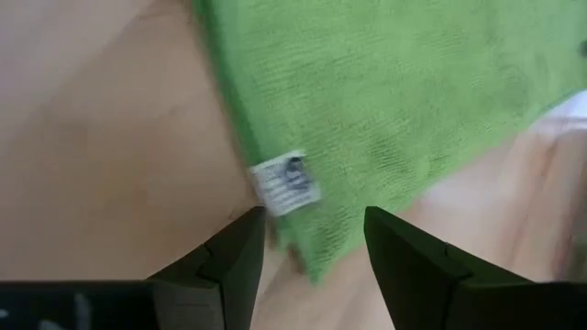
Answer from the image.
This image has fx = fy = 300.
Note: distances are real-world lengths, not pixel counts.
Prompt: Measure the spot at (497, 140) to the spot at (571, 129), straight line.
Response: 149 mm

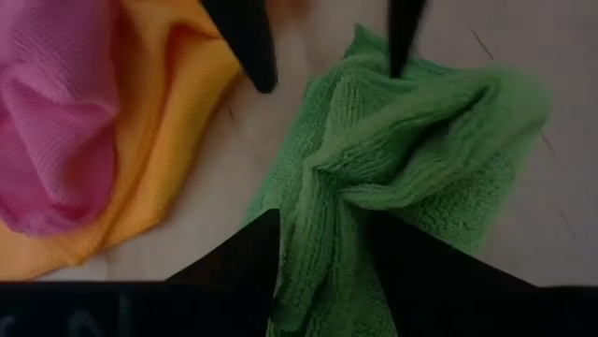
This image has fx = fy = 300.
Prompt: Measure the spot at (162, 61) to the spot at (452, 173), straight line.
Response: 136 mm

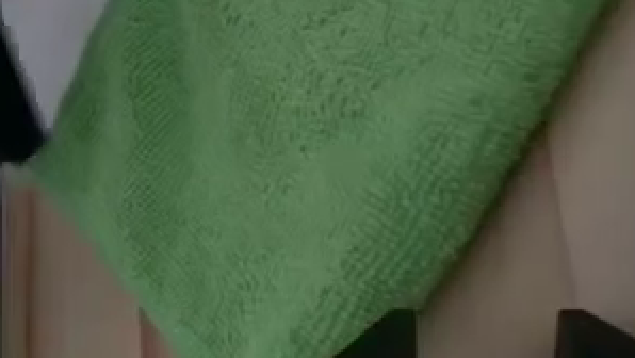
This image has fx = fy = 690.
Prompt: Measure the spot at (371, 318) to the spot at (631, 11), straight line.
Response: 77 mm

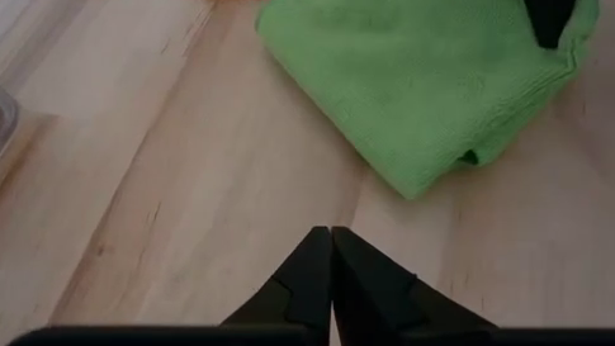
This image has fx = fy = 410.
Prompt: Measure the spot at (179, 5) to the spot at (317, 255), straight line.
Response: 294 mm

